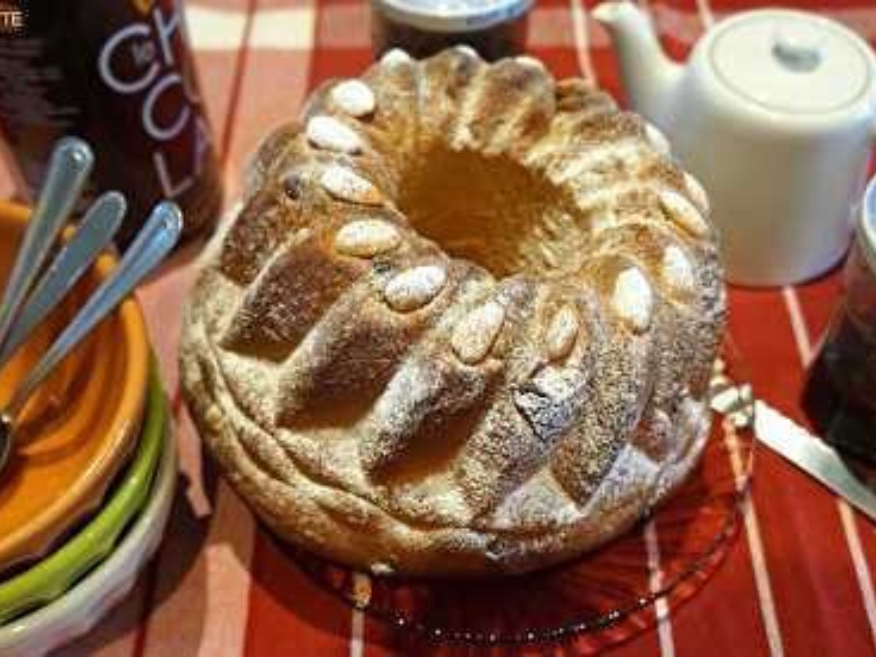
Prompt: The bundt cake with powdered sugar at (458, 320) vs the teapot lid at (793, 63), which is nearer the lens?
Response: The bundt cake with powdered sugar

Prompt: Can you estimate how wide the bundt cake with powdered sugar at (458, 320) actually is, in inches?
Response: 7.8 inches

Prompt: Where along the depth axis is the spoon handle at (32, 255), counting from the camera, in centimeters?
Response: 59.3 centimeters

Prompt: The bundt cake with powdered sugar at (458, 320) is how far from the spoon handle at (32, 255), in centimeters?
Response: 16.1 centimeters

